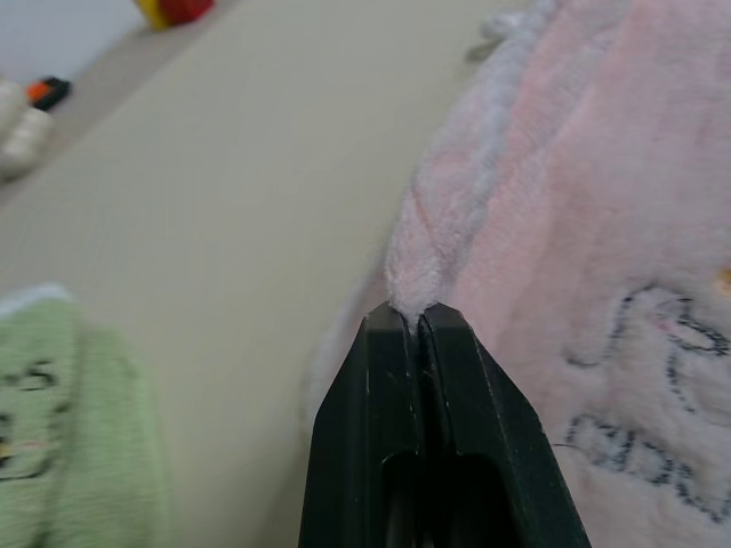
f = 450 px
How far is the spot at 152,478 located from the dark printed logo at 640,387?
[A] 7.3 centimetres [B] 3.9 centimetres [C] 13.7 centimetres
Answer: [C] 13.7 centimetres
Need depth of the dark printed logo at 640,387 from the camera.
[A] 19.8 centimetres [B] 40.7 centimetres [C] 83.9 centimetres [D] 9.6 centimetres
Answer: [D] 9.6 centimetres
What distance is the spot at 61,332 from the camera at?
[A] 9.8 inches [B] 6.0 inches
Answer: [B] 6.0 inches
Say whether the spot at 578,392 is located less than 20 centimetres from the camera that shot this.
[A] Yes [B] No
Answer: [A] Yes
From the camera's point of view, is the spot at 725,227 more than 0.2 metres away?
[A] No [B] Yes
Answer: [A] No
